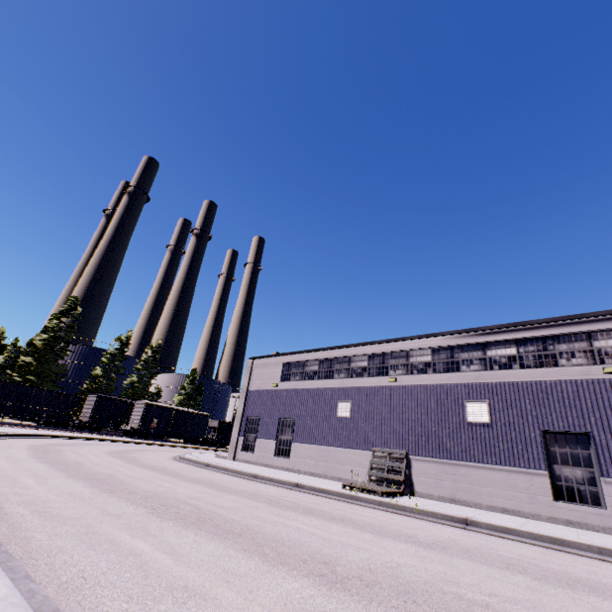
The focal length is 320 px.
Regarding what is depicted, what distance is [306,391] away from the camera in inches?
843

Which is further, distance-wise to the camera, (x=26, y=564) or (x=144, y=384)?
(x=144, y=384)

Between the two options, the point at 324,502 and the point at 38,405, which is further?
the point at 38,405

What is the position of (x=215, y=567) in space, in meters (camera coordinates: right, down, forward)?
(-1.21, 3.53, 4.19)

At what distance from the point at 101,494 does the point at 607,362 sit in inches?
692

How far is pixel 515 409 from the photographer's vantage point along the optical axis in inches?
531

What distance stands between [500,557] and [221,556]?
20.1ft

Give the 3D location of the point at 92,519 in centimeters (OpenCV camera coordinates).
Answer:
(-381, 385, 561)

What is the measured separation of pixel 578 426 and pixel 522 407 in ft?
6.10

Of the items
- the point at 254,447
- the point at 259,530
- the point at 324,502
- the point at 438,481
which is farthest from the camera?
the point at 254,447

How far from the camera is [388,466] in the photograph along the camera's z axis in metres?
15.7

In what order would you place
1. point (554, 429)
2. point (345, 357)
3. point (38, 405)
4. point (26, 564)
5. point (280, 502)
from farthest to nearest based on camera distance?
point (38, 405) → point (345, 357) → point (554, 429) → point (280, 502) → point (26, 564)

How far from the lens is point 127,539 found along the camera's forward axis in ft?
15.9

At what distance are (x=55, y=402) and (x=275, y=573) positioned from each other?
46944mm

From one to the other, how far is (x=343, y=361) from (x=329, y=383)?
167 cm

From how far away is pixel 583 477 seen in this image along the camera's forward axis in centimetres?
1146

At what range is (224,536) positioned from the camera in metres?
5.64

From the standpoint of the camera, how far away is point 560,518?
37.1 ft

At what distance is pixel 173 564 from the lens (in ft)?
13.5

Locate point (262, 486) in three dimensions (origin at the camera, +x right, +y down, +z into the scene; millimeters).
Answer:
(-1816, 7711, 13249)

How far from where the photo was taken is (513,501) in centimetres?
1233

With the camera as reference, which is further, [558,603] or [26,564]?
[558,603]

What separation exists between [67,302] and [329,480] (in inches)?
2063
